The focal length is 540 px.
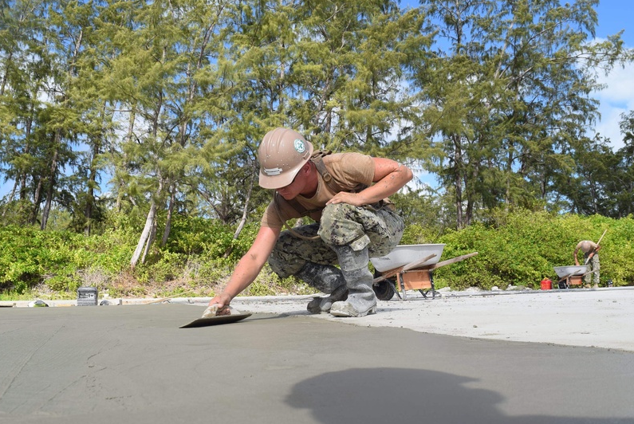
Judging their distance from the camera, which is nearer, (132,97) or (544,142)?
(132,97)

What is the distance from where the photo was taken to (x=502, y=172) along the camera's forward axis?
776 inches

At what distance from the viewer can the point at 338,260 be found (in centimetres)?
425

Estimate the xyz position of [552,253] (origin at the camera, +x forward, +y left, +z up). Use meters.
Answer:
(13.22, -5.84, -1.04)

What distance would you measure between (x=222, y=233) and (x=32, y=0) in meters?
11.2

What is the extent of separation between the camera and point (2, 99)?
15.5 metres

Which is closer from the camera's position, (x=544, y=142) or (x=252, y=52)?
(x=252, y=52)

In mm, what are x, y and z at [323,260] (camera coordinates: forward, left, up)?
(4634, -56, -418)

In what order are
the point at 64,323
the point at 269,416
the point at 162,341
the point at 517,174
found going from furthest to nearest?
the point at 517,174 > the point at 64,323 > the point at 162,341 > the point at 269,416

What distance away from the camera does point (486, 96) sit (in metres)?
18.0

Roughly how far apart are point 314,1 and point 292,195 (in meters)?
13.1

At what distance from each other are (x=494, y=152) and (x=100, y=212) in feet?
47.5

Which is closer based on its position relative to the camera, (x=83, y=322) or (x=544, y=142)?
(x=83, y=322)

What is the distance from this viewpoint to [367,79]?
14.5 m

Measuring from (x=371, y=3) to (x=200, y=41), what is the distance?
630 centimetres

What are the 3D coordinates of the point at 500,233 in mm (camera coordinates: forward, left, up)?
(14317, -4919, -569)

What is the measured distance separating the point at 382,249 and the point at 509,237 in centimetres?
1010

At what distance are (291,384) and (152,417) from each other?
0.46 meters

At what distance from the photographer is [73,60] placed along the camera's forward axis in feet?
57.7

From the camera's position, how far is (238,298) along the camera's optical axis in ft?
29.5

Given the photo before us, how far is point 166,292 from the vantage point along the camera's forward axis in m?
10.5

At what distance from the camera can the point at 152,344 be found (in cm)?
257

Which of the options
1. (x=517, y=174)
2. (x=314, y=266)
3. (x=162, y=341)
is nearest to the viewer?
(x=162, y=341)
